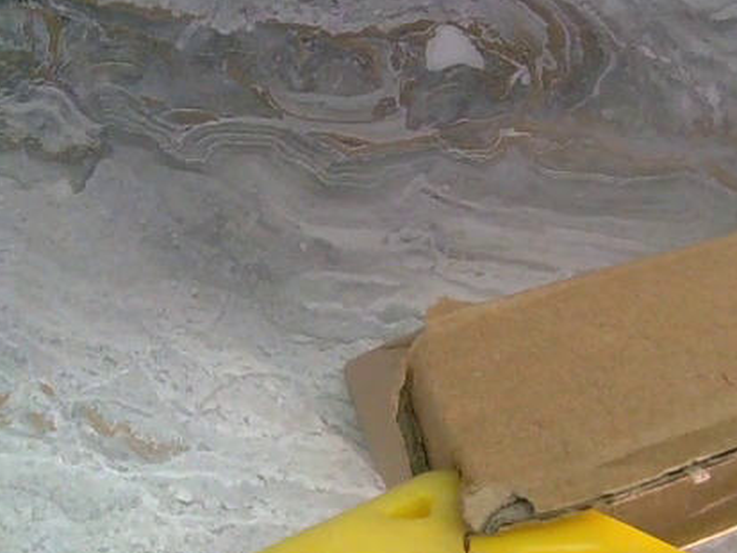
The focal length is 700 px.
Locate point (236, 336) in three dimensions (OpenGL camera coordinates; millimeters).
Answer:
(-42, -19, -232)

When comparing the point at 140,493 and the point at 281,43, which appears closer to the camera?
the point at 140,493

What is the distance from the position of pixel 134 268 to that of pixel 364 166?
0.081 m

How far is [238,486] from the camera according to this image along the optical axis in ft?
0.743

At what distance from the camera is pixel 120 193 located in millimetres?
235

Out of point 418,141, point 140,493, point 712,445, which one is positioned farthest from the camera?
point 418,141

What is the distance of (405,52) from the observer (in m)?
0.249

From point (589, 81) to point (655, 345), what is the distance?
0.188 m

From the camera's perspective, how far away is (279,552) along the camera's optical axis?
72 millimetres

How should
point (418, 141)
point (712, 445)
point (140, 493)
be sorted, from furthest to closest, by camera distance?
1. point (418, 141)
2. point (140, 493)
3. point (712, 445)

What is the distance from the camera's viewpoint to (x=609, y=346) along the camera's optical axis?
9.2 cm

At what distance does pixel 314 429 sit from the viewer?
23.0 cm

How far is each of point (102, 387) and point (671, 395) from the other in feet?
0.614

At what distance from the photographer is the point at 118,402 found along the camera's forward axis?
22.7cm

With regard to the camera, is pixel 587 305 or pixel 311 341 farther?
pixel 311 341

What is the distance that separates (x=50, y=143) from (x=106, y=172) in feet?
0.064

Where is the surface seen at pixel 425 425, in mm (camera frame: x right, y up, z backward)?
(8, -20, -93)

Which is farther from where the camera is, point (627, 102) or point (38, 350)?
point (627, 102)

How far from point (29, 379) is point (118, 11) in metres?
0.123

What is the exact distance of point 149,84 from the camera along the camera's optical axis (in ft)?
0.788

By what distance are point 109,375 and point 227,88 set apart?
3.97 inches

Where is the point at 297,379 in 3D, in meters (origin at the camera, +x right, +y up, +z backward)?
(-0.022, -0.033, -0.232)

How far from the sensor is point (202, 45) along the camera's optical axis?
24.4 centimetres
